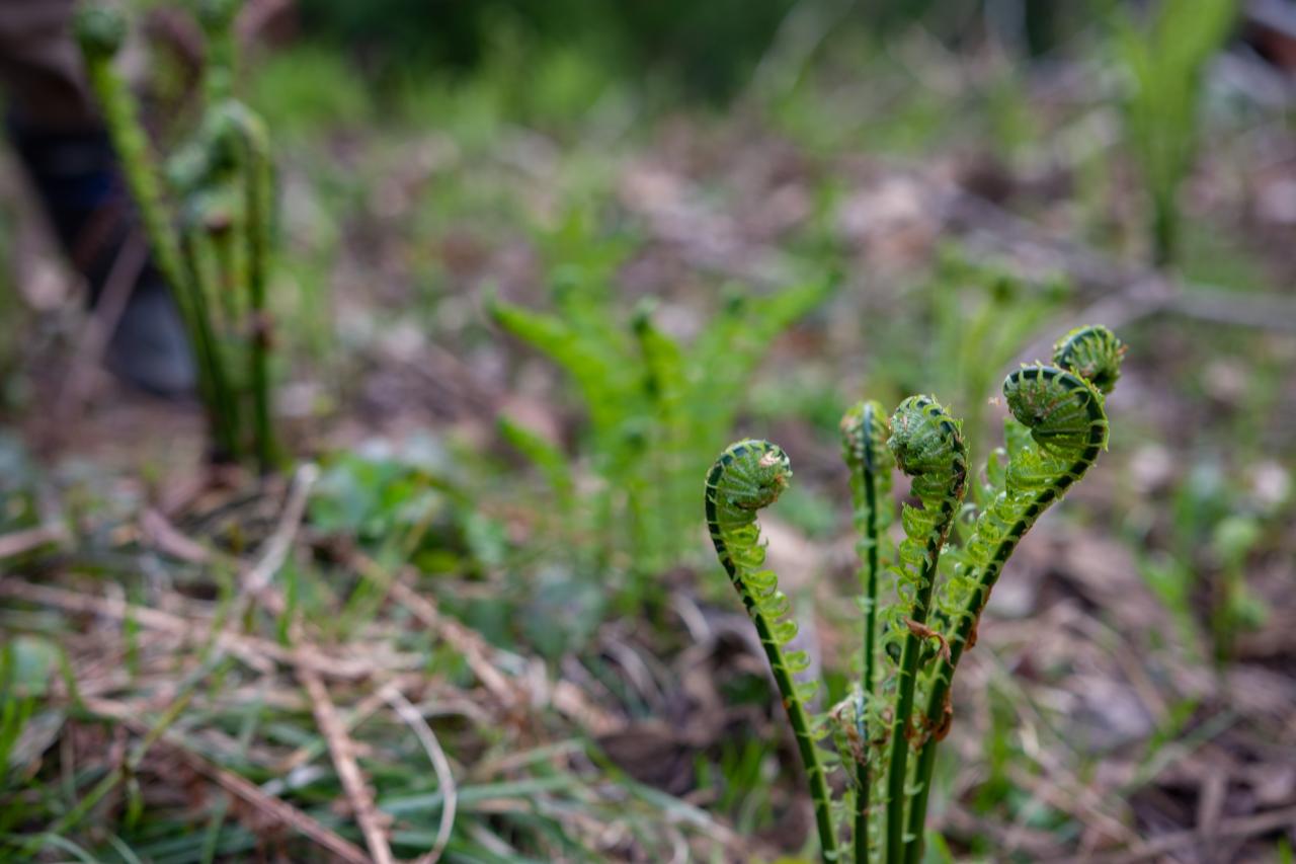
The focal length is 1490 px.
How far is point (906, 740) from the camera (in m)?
0.445
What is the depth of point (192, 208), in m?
0.662
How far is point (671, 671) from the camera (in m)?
0.669
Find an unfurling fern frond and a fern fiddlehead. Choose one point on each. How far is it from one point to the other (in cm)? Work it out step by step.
Unfurling fern frond: at (869, 550), depth ≈ 45.4 cm
Fern fiddlehead: at (1024, 501), depth ≈ 41.8 cm
Offset in the image plane ≈ 4.2 cm
Depth offset = 45.4 - 41.8 = 3.6 cm
Straight-line distance = √(offset in the image plane² + depth offset²) = √(4.2² + 3.6²) = 5.5 cm
